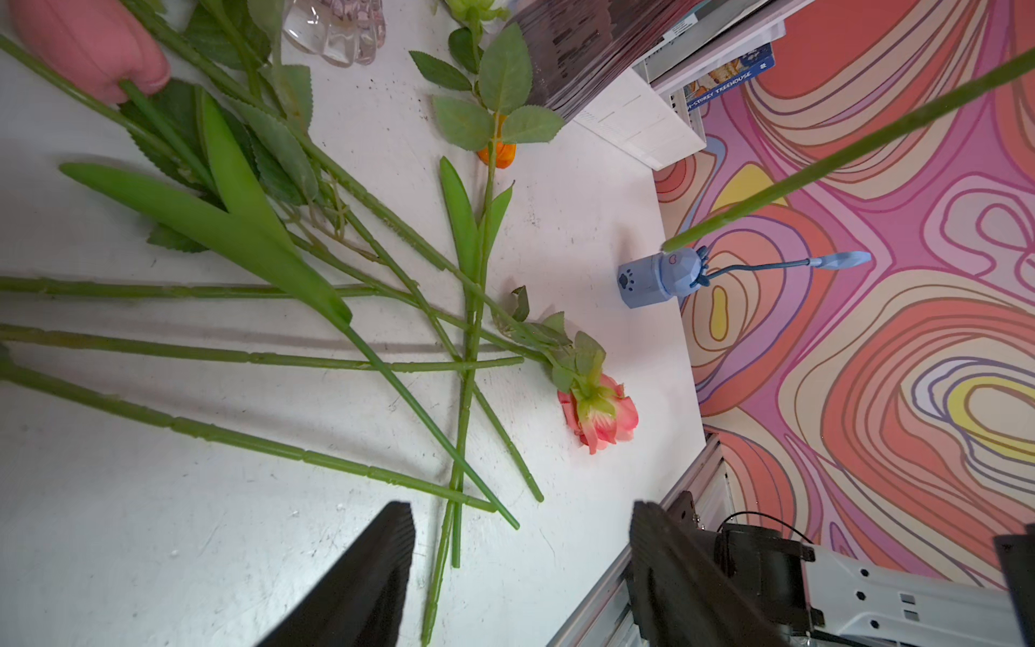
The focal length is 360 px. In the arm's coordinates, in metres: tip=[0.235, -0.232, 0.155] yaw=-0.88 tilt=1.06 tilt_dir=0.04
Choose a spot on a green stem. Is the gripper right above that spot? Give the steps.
Green stem: pixel (221, 436)
Going straight down, the gripper lands at: (317, 481)
Gap right in the picture ≈ -0.044 m
Gap up in the picture ≈ 0.021 m
Picture right, in the arm's axes = (cos(yaw), sin(yaw)) = (cos(-0.88), sin(-0.88)) = (0.637, -0.771)
Picture up, in the arm's axes = (-sin(yaw), cos(yaw)) = (0.771, 0.637)
Move = gap right × picture right + gap up × picture up = -0.044 × (0.637, -0.771) + 0.021 × (0.771, 0.637) = (-0.012, 0.047) m
Target = tip + move = (0.235, -0.232) + (-0.012, 0.047) = (0.223, -0.185) m
Distance to move = √((-0.012)² + 0.047²) = 0.049 m
Lined up (within 0.02 m)? 0.049 ≥ 0.02, so no
